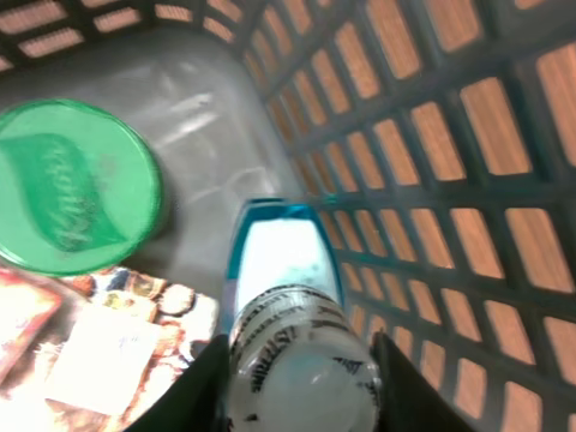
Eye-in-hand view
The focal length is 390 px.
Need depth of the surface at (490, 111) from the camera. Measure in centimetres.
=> 9.4 centimetres
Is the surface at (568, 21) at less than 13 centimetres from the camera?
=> yes
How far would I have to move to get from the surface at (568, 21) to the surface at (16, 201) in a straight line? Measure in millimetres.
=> 168 millimetres
